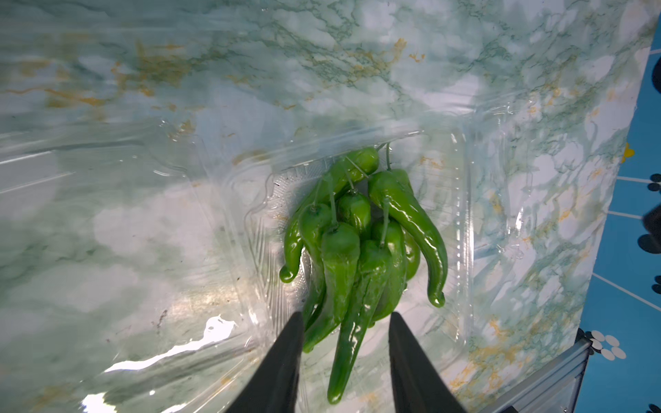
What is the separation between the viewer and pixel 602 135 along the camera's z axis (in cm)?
29.7

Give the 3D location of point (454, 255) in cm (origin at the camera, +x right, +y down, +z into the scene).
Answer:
(11.6, 5.7, 23.4)

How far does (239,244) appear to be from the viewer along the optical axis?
0.148 m

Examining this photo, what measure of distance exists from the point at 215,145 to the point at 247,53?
51mm

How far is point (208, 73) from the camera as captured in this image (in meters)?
0.122

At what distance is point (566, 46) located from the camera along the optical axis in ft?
0.754

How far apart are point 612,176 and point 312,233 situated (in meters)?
0.457

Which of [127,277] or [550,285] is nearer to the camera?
[127,277]

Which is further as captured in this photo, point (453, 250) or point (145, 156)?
point (453, 250)

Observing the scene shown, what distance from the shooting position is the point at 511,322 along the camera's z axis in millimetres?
310

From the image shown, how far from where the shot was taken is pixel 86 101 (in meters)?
0.107

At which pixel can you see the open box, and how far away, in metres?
(464, 214), 0.226 metres

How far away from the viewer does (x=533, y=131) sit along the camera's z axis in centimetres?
24.0

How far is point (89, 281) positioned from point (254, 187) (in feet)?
0.313

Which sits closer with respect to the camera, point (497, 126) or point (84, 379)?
point (84, 379)

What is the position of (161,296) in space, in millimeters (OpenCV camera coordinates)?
(-106, 56, 137)

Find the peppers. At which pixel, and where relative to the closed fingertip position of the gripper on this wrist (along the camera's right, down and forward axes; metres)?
(354, 250), offset (0.008, -0.021, 0.037)

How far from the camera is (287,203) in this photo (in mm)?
155

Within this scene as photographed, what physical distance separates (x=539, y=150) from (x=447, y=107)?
0.145m
